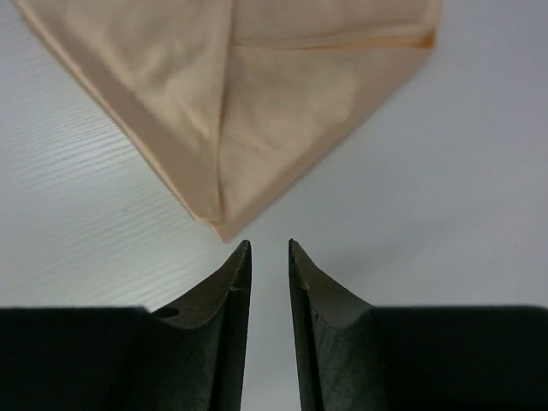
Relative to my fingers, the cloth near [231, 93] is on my left.
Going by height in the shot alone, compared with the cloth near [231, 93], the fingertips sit lower.
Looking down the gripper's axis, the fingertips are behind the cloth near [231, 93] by 0.141 meters.
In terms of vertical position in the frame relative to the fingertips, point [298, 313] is further down.
